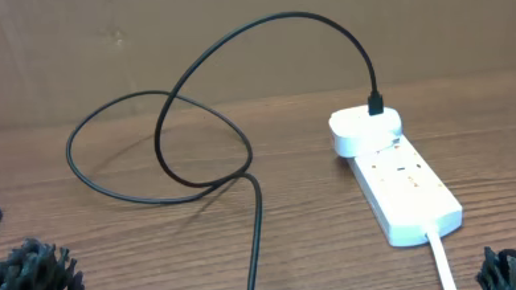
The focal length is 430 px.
Measure how far the strip seen at column 398, row 180 is from the gripper's fingertips. Give it in cm. Just the number.
Answer:
30.5
